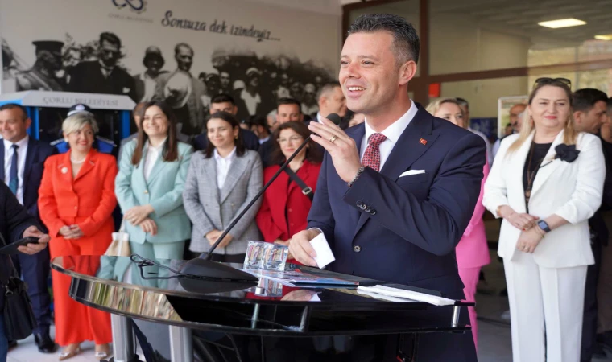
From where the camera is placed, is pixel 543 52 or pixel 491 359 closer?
pixel 491 359

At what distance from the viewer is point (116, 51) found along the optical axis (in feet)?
26.2

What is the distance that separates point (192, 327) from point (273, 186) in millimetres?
3390

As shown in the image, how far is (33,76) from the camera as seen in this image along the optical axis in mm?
7219

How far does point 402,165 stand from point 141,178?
11.2ft

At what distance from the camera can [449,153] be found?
1851 millimetres

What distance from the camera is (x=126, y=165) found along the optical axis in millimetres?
5051

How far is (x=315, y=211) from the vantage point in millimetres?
2154

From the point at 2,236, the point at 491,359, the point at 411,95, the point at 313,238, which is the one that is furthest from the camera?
the point at 411,95

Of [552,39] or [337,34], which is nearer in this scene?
[552,39]

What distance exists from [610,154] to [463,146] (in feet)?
10.5

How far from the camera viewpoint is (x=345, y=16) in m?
10.4

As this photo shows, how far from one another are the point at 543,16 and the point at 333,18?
134 inches

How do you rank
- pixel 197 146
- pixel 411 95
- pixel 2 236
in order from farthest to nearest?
1. pixel 411 95
2. pixel 197 146
3. pixel 2 236

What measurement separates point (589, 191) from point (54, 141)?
4481mm

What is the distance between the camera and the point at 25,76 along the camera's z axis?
7.15 metres

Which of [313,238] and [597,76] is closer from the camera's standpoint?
[313,238]

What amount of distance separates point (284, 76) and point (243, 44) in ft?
2.65

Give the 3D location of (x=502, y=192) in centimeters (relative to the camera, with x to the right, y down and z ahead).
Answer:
(120, 7, 400)

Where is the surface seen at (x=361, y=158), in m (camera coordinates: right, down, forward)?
(0.17, -0.07, 2.02)

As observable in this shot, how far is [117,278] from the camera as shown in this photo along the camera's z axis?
5.11 feet

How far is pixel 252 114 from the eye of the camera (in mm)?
9383

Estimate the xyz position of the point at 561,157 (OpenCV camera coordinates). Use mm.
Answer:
(1458, -135, 3727)
